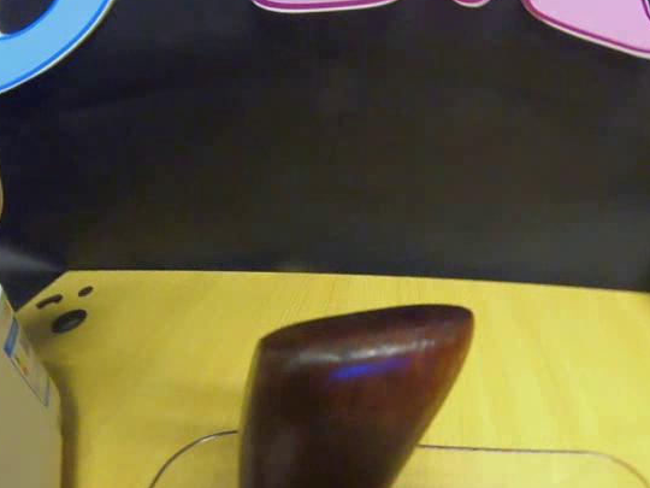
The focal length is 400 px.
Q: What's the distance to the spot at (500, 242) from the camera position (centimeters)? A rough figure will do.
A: The camera is 40 cm from the spot at (500, 242).
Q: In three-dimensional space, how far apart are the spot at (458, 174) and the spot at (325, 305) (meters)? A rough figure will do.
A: It's about 0.21 m.
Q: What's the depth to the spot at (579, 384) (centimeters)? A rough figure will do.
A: Approximately 27 cm.
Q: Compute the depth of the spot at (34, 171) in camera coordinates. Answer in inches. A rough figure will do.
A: The depth is 14 in.
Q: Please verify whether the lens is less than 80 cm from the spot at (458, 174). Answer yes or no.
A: Yes
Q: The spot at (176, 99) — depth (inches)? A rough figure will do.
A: The spot at (176, 99) sits about 12 in away.
